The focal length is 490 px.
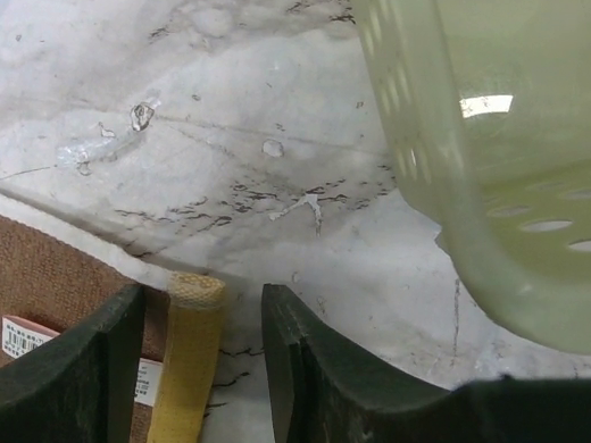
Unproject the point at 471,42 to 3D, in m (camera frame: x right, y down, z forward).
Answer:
(0.047, -0.048, 0.142)

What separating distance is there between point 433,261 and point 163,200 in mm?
83

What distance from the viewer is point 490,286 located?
0.068 metres

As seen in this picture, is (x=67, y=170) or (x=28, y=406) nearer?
(x=28, y=406)

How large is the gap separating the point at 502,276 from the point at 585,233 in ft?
0.100

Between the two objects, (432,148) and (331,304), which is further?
(331,304)

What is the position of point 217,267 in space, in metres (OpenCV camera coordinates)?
(-0.025, 0.014, 0.152)

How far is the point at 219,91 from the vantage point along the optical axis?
146 millimetres

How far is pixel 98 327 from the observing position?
9.9cm

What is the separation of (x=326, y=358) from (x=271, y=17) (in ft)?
0.331

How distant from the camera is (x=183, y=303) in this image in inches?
5.81

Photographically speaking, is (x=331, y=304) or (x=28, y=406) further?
(x=331, y=304)

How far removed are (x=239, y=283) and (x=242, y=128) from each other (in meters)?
0.047

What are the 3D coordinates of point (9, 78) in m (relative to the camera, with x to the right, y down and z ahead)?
(-0.091, -0.046, 0.146)

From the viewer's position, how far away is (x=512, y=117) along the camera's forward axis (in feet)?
0.473

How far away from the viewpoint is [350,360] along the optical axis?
0.089 meters

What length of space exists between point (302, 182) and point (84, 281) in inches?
3.04

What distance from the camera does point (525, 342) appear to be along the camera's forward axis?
0.153 m

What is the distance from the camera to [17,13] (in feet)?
0.473

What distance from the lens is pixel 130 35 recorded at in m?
0.145
